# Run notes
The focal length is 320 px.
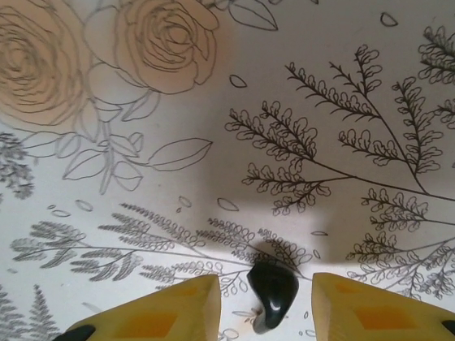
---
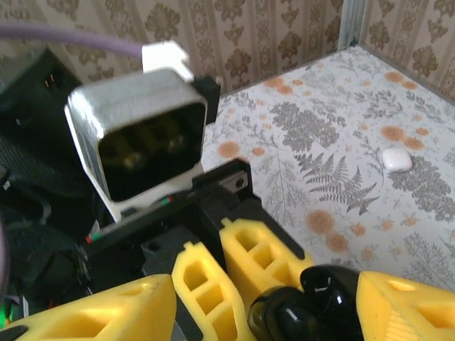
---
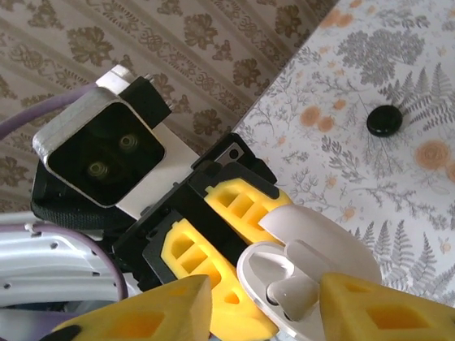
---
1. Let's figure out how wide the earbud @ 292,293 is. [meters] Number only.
0.013
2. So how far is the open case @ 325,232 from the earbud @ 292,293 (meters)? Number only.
0.021
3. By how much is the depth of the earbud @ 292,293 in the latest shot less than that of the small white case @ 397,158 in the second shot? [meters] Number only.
0.427
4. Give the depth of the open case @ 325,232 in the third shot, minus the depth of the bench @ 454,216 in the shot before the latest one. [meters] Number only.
-0.369
